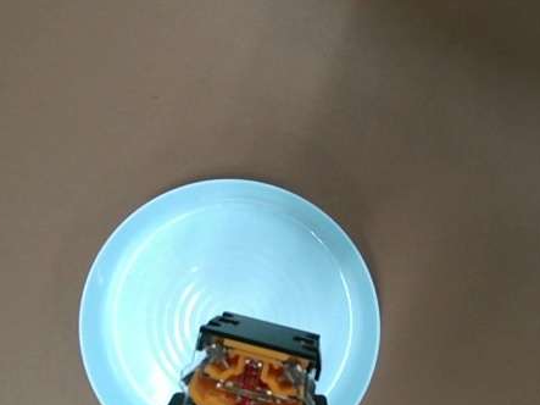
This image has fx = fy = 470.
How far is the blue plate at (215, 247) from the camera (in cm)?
29.4
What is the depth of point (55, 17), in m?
0.292
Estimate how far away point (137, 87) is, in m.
0.297
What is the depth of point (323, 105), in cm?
30.1
